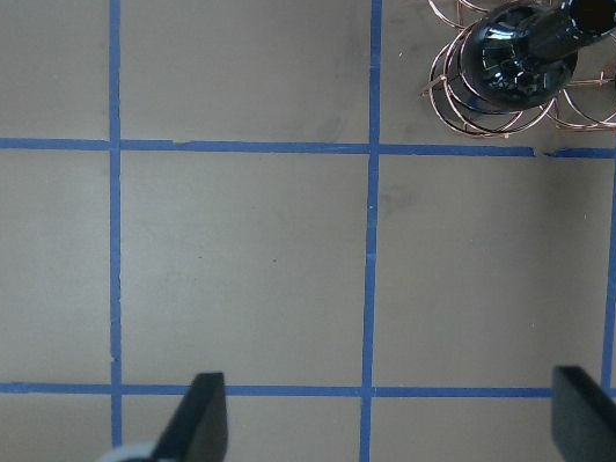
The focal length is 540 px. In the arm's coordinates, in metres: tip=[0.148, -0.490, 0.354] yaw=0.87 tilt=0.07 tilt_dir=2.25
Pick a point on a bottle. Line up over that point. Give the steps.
Bottle: pixel (519, 53)
Going straight down, the gripper lands at: (354, 237)
Error right in the image ≈ 0.096 m
Error up in the image ≈ 0.132 m
Image right, in the arm's axes = (cos(yaw), sin(yaw)) = (cos(0.87), sin(0.87)) = (0.645, 0.764)
Image up, in the arm's axes = (-sin(yaw), cos(yaw)) = (-0.764, 0.645)
Move = error right × image right + error up × image up = 0.096 × (0.645, 0.764) + 0.132 × (-0.764, 0.645) = (-0.039, 0.158) m
Target = tip + move = (0.148, -0.490) + (-0.039, 0.158) = (0.109, -0.332) m
Length of the move = √((-0.039)² + 0.158²) = 0.163 m
Lined up before the move (within 0.02 m)? 0.163 ≥ 0.02, so no
